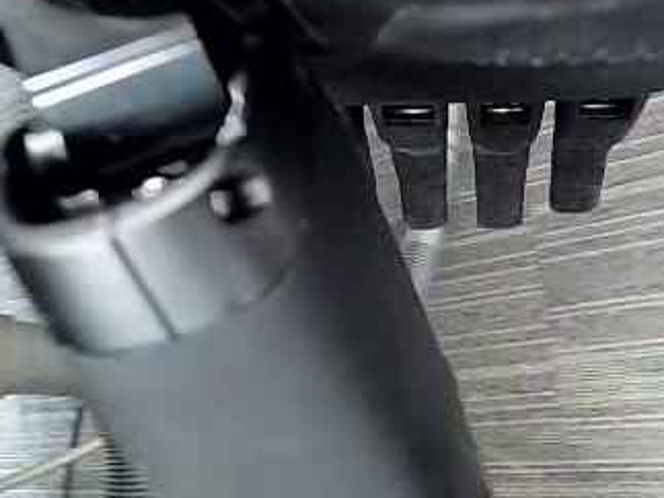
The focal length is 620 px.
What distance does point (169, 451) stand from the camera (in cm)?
6.7

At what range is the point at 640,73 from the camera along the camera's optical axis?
0.088 m

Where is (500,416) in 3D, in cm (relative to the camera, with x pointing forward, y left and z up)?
(68.2, -19.0, -19.3)

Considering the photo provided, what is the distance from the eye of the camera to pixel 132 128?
0.209ft

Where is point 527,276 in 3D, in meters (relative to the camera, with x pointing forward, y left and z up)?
(0.669, -0.216, -0.031)

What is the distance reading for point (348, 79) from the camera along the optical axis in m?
0.090

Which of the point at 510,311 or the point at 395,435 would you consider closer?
the point at 395,435

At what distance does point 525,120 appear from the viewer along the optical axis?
0.419 feet

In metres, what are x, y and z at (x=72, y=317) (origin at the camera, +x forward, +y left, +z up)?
(0.059, 0.022, -0.006)

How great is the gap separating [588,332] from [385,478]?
616 mm

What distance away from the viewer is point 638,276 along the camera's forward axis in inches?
23.44

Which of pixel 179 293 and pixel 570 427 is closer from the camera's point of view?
pixel 179 293

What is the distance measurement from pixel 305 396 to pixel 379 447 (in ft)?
0.042

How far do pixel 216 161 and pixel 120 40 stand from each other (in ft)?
0.049

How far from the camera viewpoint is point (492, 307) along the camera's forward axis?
2.277 feet

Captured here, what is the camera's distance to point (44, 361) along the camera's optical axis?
482mm

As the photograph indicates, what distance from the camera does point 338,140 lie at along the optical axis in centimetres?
6.9

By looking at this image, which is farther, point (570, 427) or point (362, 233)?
point (570, 427)

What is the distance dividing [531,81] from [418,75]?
0.77 inches

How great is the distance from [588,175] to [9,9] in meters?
0.123
